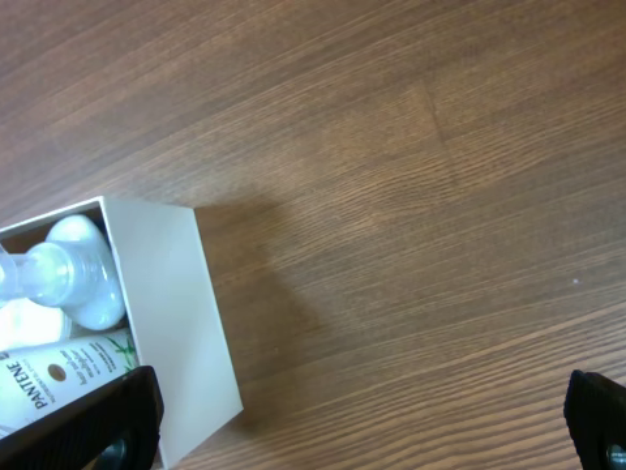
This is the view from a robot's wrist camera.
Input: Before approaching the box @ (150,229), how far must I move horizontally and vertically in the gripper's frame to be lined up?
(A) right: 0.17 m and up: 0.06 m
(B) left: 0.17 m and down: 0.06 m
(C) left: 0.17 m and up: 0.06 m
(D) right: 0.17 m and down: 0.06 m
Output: (B)
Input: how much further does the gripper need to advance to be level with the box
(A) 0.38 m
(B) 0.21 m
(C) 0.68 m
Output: (B)
